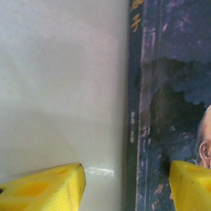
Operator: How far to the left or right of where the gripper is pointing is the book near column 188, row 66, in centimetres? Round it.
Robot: Estimate: 3 centimetres right.
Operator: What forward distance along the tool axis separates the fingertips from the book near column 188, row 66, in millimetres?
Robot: Approx. 17 millimetres.
